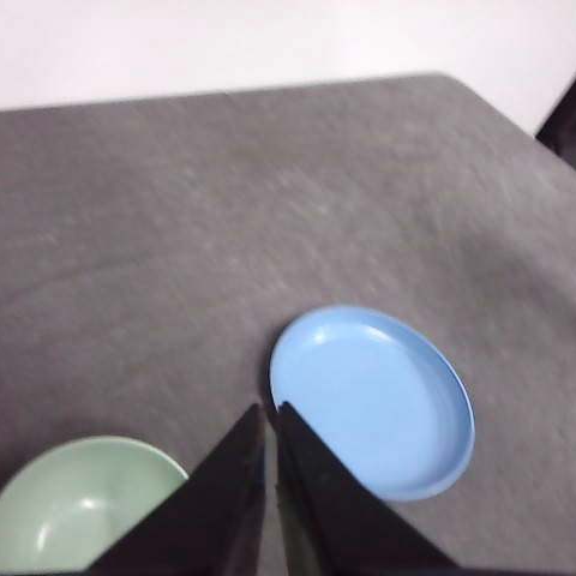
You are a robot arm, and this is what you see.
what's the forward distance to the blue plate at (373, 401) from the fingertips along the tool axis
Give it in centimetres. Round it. 35 cm from the fingertips.
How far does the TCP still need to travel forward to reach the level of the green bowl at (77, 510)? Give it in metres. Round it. 0.21 m or so.
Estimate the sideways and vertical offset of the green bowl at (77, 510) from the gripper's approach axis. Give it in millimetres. Go 141 mm left and 215 mm down.
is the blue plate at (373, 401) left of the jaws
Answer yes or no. no
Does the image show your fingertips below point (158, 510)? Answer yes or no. No.
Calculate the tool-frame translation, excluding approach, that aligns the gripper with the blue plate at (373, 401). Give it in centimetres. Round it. It's 10 cm right and 22 cm down.
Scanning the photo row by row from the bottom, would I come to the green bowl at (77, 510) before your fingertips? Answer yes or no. Yes.
